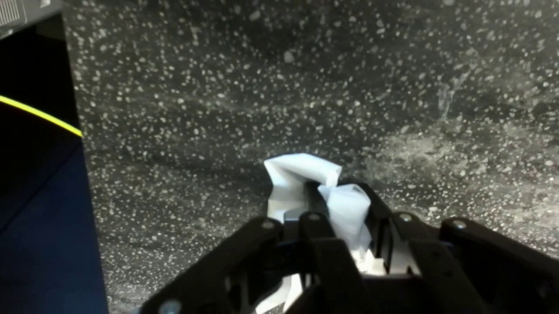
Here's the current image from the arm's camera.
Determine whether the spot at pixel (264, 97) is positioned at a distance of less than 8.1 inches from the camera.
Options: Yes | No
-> Yes
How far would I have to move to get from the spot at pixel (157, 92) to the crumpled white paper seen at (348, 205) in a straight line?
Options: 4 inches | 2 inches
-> 4 inches
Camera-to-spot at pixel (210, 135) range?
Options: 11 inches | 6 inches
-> 6 inches
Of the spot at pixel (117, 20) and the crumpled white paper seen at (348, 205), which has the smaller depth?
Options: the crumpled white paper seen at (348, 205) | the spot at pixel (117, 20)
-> the spot at pixel (117, 20)
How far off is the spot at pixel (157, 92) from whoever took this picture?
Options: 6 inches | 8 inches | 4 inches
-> 6 inches
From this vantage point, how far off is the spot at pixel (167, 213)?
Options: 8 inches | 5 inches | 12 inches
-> 8 inches
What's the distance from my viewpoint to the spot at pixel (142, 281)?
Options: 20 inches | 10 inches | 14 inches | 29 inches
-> 10 inches
